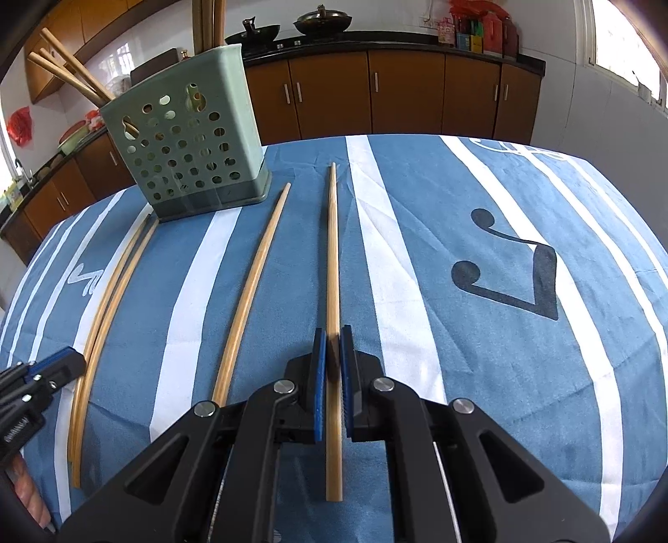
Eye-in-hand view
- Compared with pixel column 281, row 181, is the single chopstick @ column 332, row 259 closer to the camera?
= yep
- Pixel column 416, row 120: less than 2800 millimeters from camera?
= yep
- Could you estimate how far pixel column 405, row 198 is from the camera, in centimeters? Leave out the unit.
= 21.0
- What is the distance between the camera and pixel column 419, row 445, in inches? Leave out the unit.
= 2.1
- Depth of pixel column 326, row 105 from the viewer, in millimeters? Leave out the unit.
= 1111
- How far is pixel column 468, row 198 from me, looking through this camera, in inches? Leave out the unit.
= 8.1
